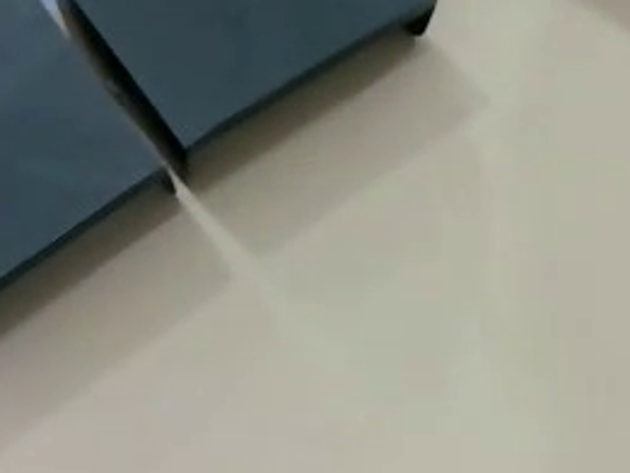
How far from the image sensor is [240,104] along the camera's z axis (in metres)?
0.582

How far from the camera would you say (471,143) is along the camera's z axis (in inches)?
24.95

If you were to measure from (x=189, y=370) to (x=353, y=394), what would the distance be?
0.108 m

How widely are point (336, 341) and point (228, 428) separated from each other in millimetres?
90

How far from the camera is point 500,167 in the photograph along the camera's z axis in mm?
622

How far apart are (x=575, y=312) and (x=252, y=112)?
0.253 metres

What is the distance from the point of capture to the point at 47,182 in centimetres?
55.4

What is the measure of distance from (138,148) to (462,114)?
0.240 meters

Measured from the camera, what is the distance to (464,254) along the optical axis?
1.936ft

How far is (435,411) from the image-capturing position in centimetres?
53.8

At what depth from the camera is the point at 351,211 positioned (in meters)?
0.612

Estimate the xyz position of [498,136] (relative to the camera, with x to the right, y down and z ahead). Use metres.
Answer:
(0.134, -0.075, 0.635)

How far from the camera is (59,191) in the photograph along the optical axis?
1.812 feet

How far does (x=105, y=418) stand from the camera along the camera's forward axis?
1.800 ft

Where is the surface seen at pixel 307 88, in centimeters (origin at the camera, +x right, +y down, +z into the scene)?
(-0.6, -11.4, 66.6)

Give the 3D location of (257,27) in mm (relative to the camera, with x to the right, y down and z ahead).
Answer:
(-40, -146, 602)

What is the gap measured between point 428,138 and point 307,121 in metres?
0.090

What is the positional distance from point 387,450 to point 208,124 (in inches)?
9.45
